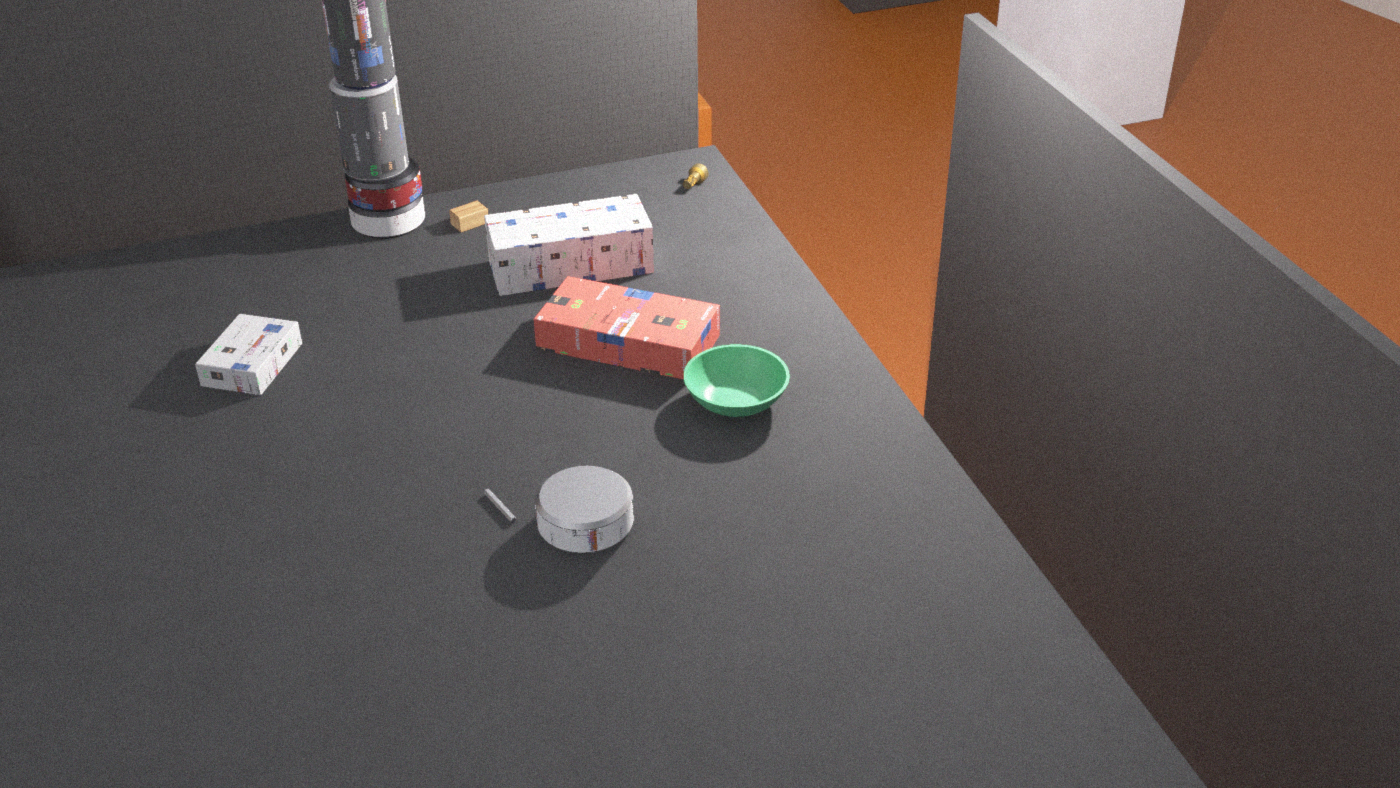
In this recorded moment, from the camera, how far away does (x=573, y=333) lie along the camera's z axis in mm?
1516

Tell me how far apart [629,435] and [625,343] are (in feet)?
0.374

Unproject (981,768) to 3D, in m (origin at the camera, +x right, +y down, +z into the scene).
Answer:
(0.209, 0.278, 1.110)

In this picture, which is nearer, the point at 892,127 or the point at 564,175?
the point at 564,175

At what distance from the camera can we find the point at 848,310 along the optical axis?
2.700 m

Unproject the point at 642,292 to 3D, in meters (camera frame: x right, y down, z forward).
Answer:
(-0.060, -0.106, 1.559)

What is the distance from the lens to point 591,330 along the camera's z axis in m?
1.506

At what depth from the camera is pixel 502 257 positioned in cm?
159.9

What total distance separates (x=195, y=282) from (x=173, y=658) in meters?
0.577

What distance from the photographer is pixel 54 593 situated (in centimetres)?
126.7

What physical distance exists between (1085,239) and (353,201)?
851 mm

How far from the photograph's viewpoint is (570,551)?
1295 millimetres

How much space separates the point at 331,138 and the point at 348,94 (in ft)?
0.702

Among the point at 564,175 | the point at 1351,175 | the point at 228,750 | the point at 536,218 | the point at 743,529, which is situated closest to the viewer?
the point at 228,750

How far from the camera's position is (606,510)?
50.85 inches

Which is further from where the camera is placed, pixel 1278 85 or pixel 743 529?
pixel 1278 85

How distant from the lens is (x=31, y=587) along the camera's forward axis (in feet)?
4.176
